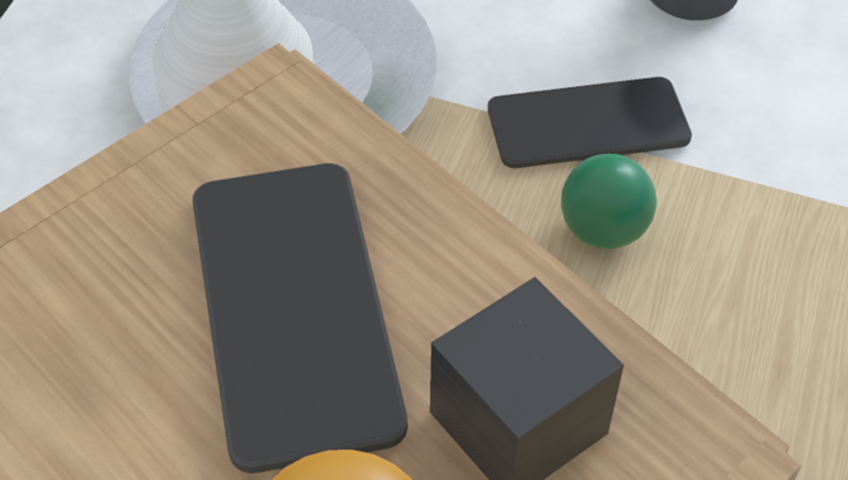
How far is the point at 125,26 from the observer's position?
108.5 cm

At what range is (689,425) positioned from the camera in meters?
0.519

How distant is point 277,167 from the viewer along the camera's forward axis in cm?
60.0

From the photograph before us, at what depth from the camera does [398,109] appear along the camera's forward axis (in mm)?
1009

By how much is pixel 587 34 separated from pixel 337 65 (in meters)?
0.206

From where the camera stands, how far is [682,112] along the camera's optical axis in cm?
101.8

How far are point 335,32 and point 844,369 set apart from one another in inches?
18.59

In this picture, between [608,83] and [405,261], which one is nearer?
[405,261]

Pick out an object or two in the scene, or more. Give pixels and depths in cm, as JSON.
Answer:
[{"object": "phone", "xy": [588, 122], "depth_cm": 101.0}]

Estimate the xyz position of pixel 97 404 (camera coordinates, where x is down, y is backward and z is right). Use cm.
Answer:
(6.5, -52.3, -12.8)

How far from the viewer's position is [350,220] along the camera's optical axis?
0.571 meters

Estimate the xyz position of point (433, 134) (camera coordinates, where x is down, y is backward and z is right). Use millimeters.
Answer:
(-80, -1013, 7)

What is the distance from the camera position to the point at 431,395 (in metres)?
0.511

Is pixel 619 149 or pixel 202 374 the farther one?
pixel 619 149

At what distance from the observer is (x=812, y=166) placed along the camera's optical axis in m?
0.997

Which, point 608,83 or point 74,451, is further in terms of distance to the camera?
point 608,83

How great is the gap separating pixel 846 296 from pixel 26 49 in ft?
2.153

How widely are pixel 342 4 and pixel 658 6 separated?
0.851 feet
